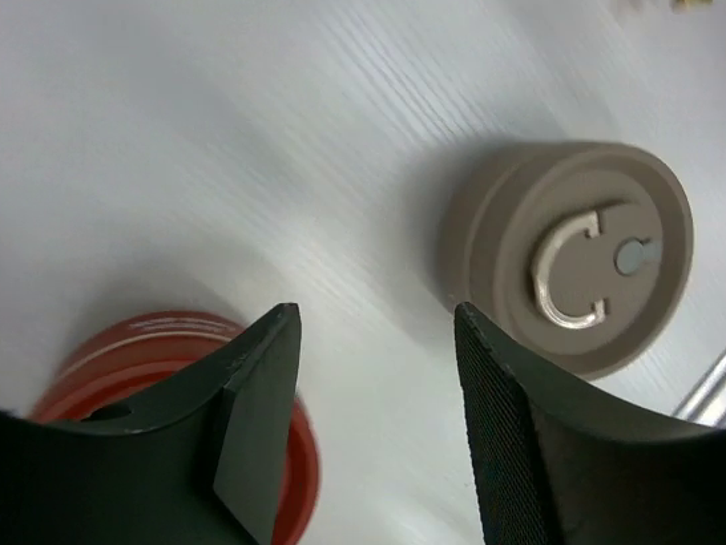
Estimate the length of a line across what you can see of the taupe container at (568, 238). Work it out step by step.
Actual span ≈ 12.3 cm
Opposite edges: (464, 184), (678, 299)
Span in pixels = sqrt((678 - 464)^2 + (299 - 184)^2) = 243 px
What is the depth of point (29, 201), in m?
0.210
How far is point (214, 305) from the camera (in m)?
0.245
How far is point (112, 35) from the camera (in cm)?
20.8
